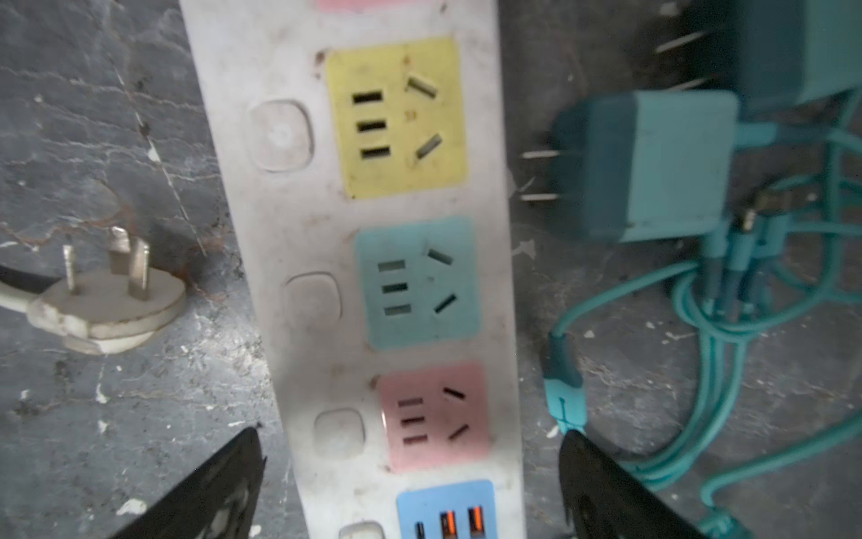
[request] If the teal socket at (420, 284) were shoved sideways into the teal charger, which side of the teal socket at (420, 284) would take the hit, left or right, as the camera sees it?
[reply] right
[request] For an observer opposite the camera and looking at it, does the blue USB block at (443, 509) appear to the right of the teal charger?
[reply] yes
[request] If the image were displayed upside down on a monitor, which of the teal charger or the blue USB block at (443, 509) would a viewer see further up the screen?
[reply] the blue USB block
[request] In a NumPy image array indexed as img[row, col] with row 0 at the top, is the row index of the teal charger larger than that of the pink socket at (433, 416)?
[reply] no
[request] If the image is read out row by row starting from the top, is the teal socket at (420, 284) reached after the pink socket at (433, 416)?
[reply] no
